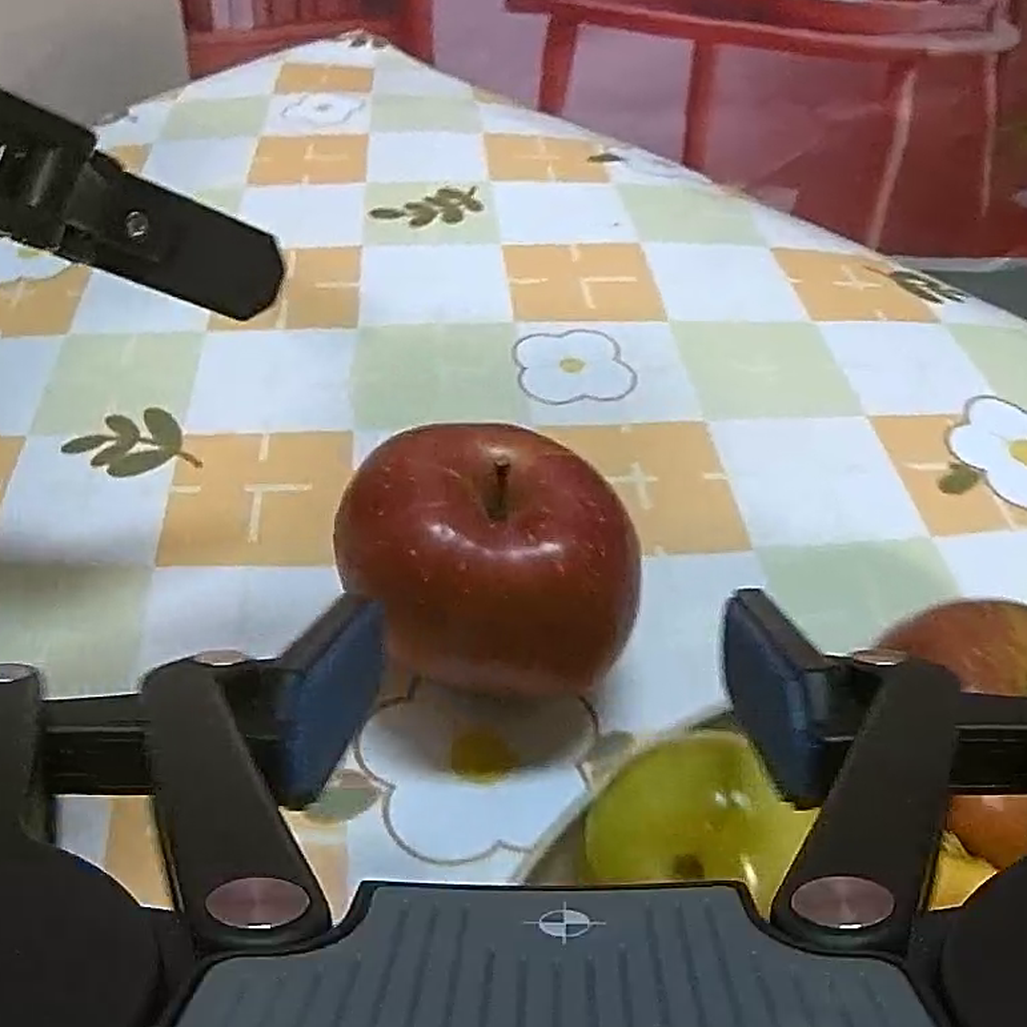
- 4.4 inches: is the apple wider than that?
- no
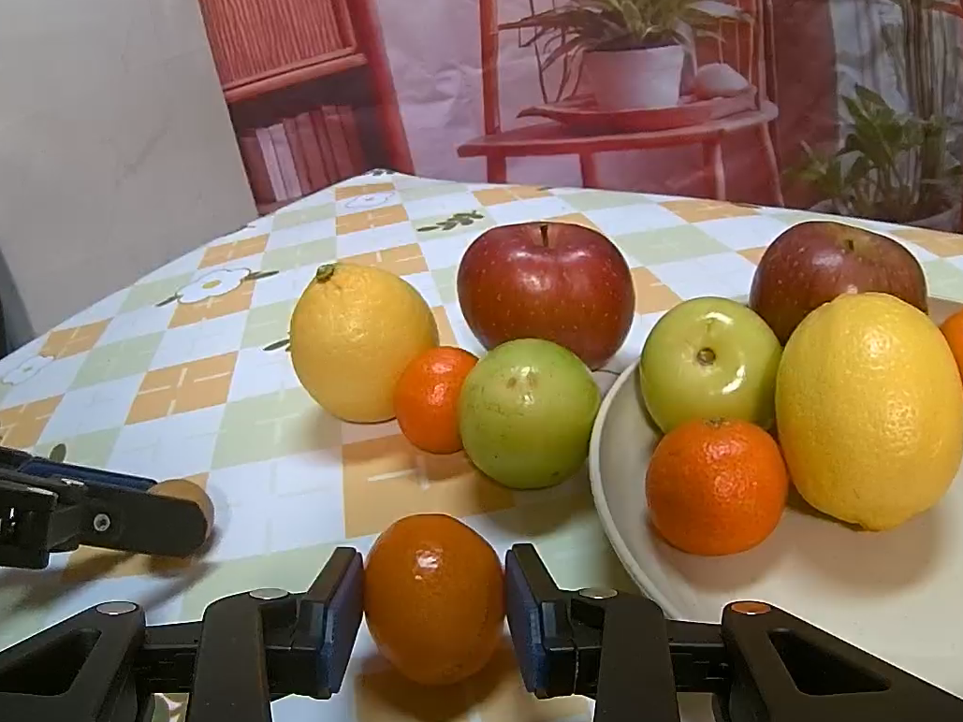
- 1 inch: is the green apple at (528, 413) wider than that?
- yes
